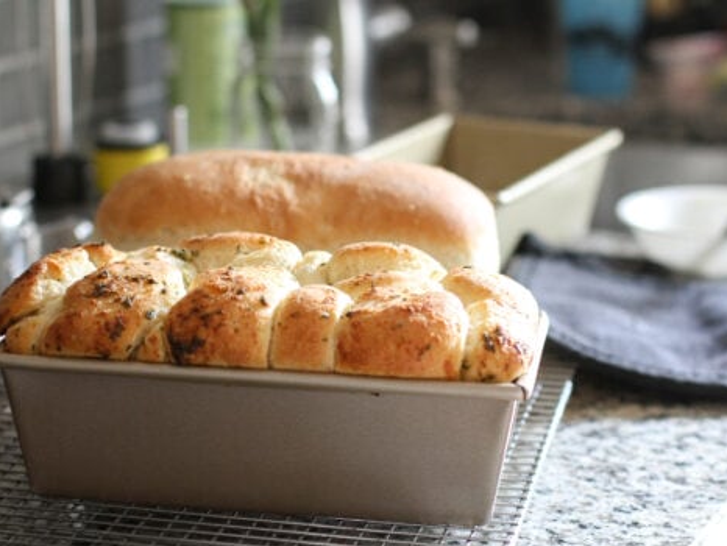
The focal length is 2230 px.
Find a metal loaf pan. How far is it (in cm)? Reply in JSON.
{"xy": [264, 437], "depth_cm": 102.5}
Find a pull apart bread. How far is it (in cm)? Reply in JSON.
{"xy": [273, 311], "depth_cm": 103.0}
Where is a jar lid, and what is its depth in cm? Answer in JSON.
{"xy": [128, 133], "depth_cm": 158.4}
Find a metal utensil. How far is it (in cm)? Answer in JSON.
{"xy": [721, 241], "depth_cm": 144.7}
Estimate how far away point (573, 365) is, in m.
1.276
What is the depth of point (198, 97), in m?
1.740
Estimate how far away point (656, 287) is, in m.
1.428
